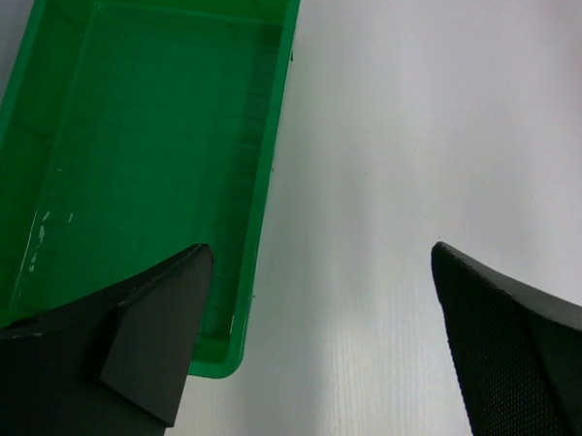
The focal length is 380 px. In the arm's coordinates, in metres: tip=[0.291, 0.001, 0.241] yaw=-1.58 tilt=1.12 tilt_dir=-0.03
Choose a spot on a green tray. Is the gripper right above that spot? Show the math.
Green tray: at (274, 115)
Spot straight below the gripper: (314, 280)
Gap right in the picture ≈ -0.036 m
Gap up in the picture ≈ 0.140 m
Picture right, in the arm's axes = (cos(yaw), sin(yaw)) = (cos(-1.58), sin(-1.58)) = (-0.009, -1.000)
Picture up, in the arm's axes = (-sin(yaw), cos(yaw)) = (1.000, -0.009)
Move = gap right * picture right + gap up * picture up = -0.036 * (-0.009, -1.000) + 0.140 * (1.000, -0.009) = (0.140, 0.035) m
New position = tip + move = (0.291, 0.001) + (0.140, 0.035) = (0.431, 0.036) m
Distance to move = sqrt(0.140^2 + 0.035^2) = 0.144 m
Lined up (within 0.02 m)? 0.144 >= 0.02, so no
